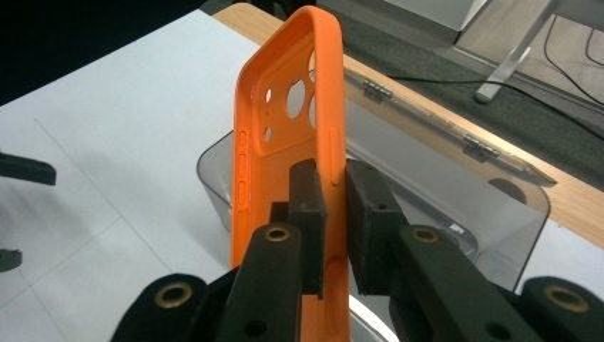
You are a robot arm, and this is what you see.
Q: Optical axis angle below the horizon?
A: around 57 degrees
